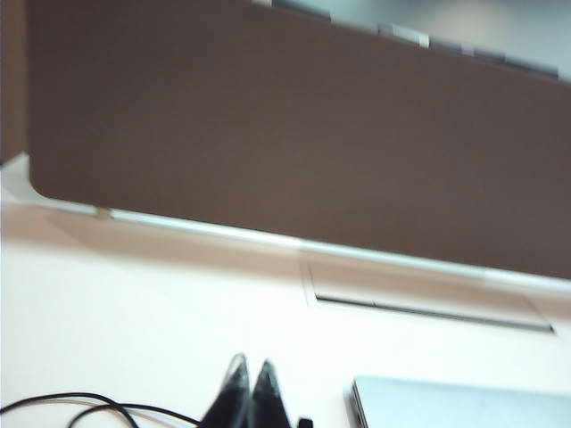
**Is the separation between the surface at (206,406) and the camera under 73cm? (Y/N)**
Y

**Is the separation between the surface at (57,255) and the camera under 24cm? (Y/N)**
N

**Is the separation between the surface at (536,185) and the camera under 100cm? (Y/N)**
Y

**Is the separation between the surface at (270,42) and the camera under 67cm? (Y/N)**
Y

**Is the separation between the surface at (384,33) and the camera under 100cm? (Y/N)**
Y

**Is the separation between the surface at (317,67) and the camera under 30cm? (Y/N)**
N

